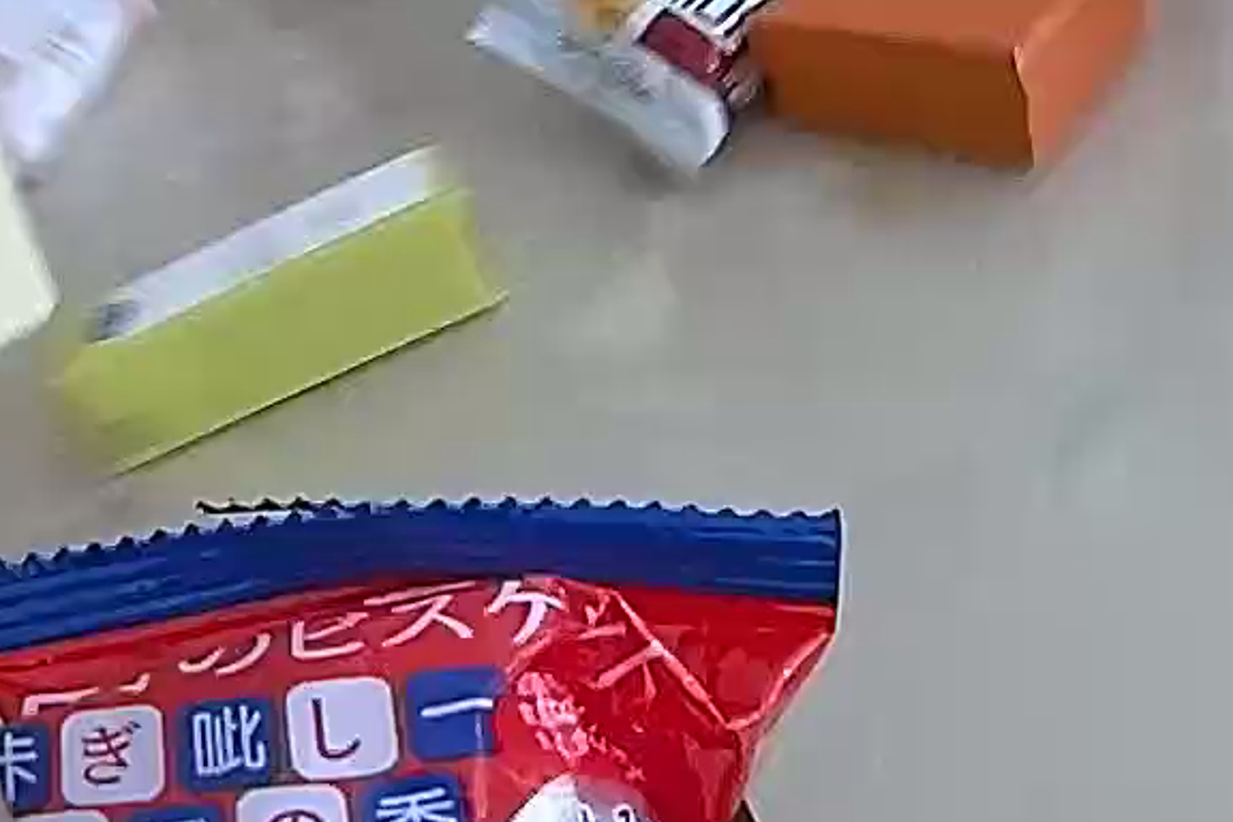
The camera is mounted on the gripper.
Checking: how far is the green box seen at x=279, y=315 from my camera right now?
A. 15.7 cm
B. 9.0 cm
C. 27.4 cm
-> C
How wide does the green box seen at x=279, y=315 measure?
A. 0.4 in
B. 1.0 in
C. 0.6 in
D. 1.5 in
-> D
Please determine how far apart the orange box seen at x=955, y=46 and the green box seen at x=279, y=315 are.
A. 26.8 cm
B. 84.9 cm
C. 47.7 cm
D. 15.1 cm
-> D
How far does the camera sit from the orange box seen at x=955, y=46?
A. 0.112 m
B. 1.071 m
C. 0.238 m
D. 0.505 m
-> C
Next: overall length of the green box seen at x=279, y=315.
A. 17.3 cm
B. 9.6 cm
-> B
